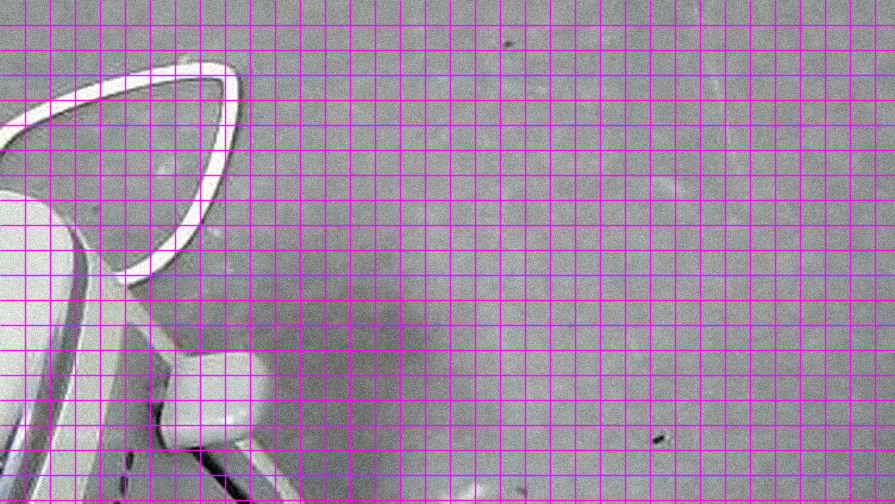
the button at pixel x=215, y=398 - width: 1.1 inches
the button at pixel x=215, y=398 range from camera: 12.6 inches
